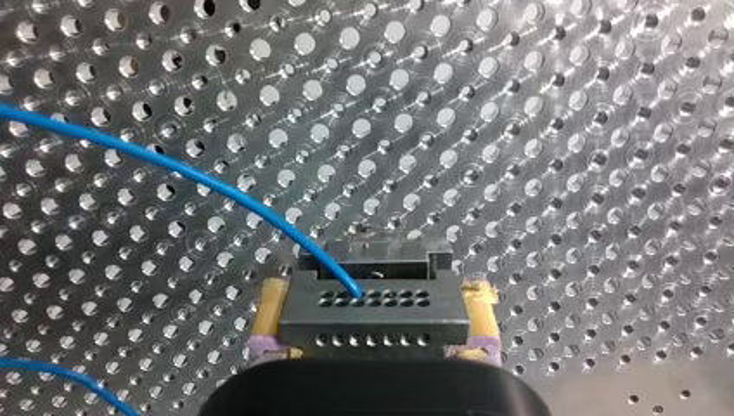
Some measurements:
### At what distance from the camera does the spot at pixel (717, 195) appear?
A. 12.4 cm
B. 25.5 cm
B

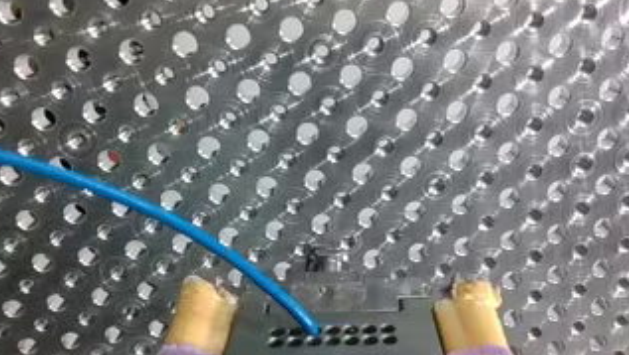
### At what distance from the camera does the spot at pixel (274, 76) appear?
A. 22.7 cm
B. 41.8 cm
A

